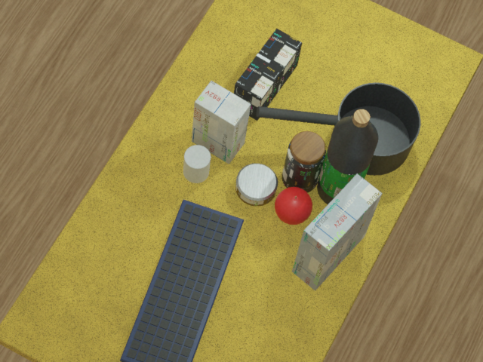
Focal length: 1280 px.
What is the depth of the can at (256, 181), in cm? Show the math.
True span ≈ 8.9 cm
Endpoints: (256, 163), (256, 206)
Span in pixels = 206 − 163 = 43 px
Depth = focal length × true span ÷ span in pixels = 1280 × 8.9 ÷ 43 = 264.9 cm
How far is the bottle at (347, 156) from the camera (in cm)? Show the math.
True span ≈ 8.5 cm
Endpoints: (327, 150), (369, 164)
Span in pixels = √((369 − 327)² + (164 − 150)²) = 44 px
Depth = focal length × true span ÷ span in pixels = 1280 × 8.5 ÷ 44 = 247.3 cm
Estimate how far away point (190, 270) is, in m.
2.51
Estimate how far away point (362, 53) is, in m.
2.77
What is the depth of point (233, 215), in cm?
258.4
